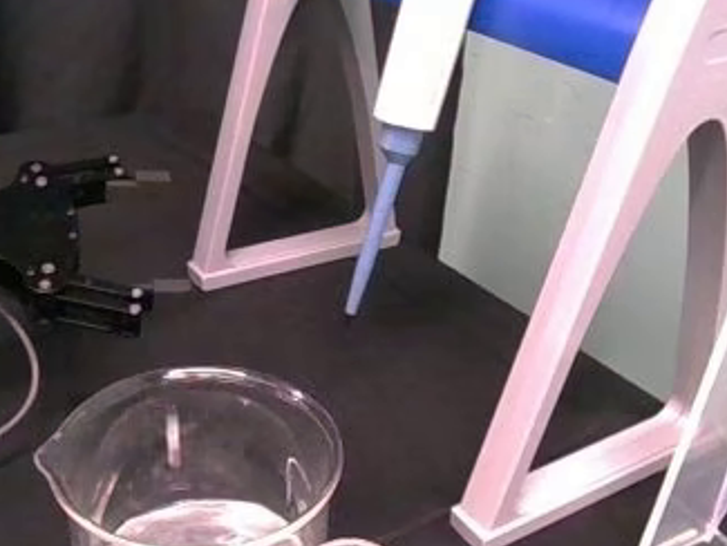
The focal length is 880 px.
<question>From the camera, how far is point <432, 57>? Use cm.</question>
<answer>Estimated at 40.5 centimeters.</answer>
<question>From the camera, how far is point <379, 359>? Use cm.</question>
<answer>Estimated at 54.5 centimeters.</answer>
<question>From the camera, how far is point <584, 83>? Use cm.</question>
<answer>Estimated at 88.8 centimeters.</answer>
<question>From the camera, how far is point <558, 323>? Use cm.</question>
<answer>Estimated at 36.8 centimeters.</answer>
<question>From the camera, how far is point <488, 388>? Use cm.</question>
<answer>Estimated at 52.6 centimeters.</answer>
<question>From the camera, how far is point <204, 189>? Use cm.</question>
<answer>Estimated at 74.5 centimeters.</answer>
